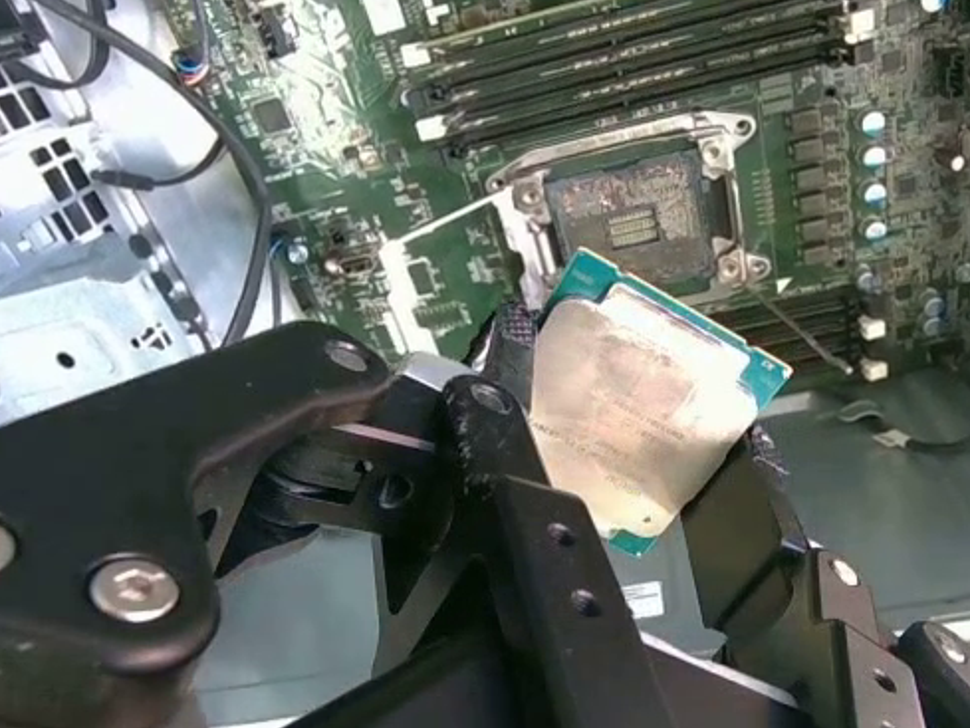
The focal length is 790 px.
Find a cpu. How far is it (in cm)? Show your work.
Position in the image: (635, 425)
Opposite edges: (535, 355), (718, 465)
Span in pixels = sqrt((718 - 535)^2 + (465 - 355)^2) = 214 px
Real span ≈ 4.0 cm
Distance from the camera = focal length * real span / span in pixels = 790 * 4.0 / 214 = 14.8 cm
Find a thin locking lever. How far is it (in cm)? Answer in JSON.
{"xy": [816, 346], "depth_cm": 33.5}
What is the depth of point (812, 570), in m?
0.117
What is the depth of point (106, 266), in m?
0.247
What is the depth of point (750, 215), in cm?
30.6
